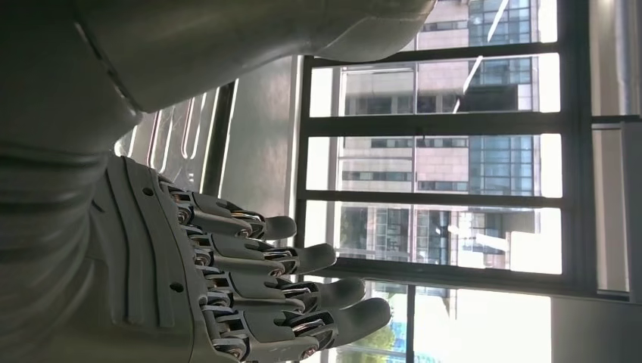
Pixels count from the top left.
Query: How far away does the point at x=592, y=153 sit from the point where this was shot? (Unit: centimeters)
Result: About 200.3cm from the camera.
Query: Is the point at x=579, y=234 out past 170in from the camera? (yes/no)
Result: no
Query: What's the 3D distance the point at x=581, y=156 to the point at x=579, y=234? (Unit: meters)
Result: ~0.488m
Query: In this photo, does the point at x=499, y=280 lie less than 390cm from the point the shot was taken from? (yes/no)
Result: yes
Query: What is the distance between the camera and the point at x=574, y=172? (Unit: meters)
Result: Maybe 2.035m.
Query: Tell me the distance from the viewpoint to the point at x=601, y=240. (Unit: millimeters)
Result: Approximately 1944mm.
